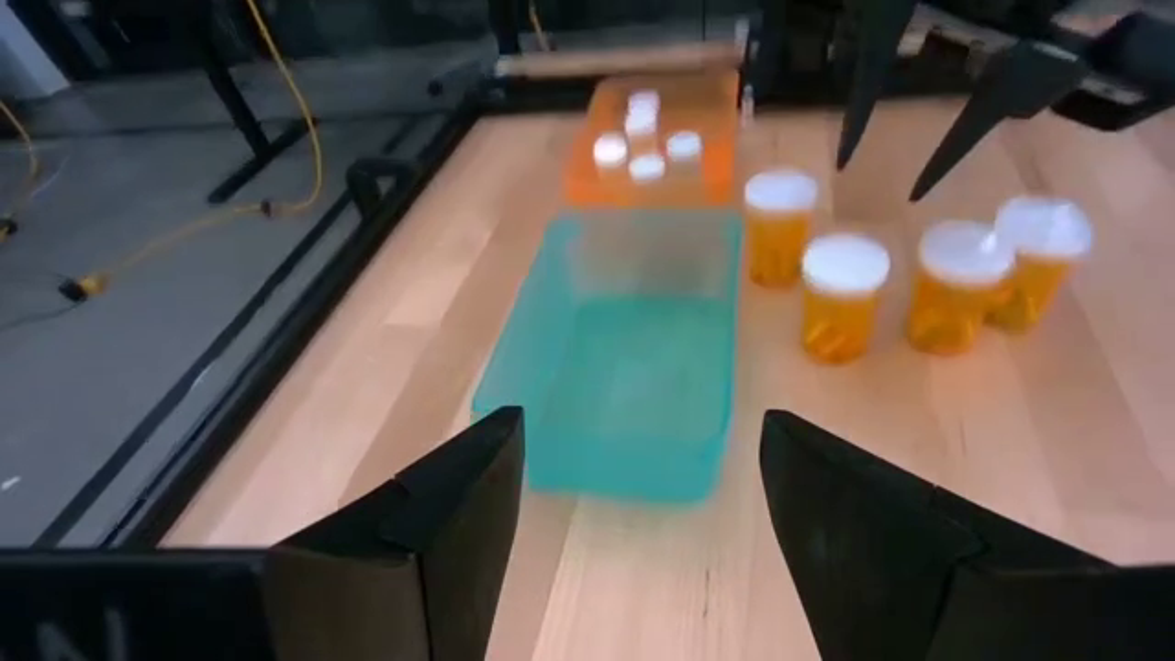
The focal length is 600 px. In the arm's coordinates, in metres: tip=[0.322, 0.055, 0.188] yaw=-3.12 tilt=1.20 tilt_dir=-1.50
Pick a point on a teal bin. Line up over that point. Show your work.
Teal bin: pixel (614, 351)
Spot straight below the gripper: below the image
Error right in the image: about -0.021 m
Error up in the image: about 0.225 m
Image right, in the arm's axes = (cos(yaw), sin(yaw)) = (cos(-3.12), sin(-3.12)) = (-1.000, -0.022)
Image up, in the arm's axes = (-sin(yaw), cos(yaw)) = (0.022, -1.000)
Move = error right * image right + error up * image up = -0.021 * (-1.000, -0.022) + 0.225 * (0.022, -1.000) = (0.026, -0.225) m
Target = tip + move = (0.322, 0.055) + (0.026, -0.225) = (0.348, -0.170) m
Length of the move = sqrt(0.026^2 + (-0.225)^2) = 0.226 m
Lined up to begin with (within 0.02 m)? 0.226 >= 0.02, so no
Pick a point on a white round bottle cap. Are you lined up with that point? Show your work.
White round bottle cap: pixel (847, 257)
Spot straight below the gripper: below the image
Error right in the image: about 0.118 m
Error up in the image: about 0.209 m
Image right, in the arm's axes = (cos(yaw), sin(yaw)) = (cos(-3.12), sin(-3.12)) = (-1.000, -0.022)
Image up, in the arm's axes = (-sin(yaw), cos(yaw)) = (0.022, -1.000)
Move = error right * image right + error up * image up = 0.118 * (-1.000, -0.022) + 0.209 * (0.022, -1.000) = (-0.113, -0.212) m
Target = tip + move = (0.322, 0.055) + (-0.113, -0.212) = (0.209, -0.157) m
Length of the move = sqrt((-0.113)^2 + (-0.212)^2) = 0.240 m
Lined up (within 0.02 m)? 0.240 >= 0.02, so no
